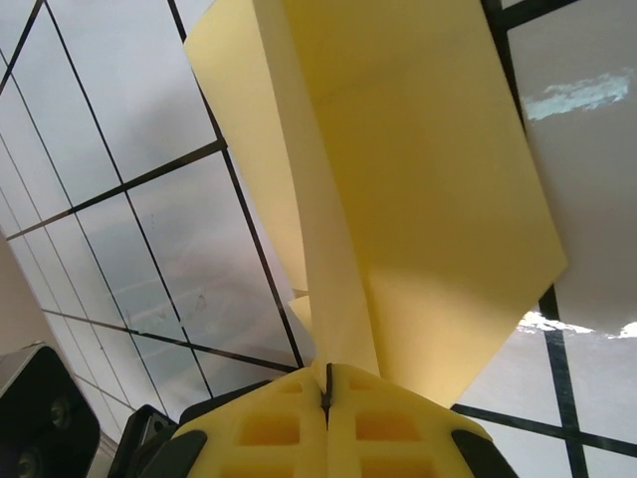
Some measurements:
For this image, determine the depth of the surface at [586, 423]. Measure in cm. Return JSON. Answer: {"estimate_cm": 9.6}
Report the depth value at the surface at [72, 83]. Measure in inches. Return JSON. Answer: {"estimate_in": 8.3}
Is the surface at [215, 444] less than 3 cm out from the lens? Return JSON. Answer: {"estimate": false}
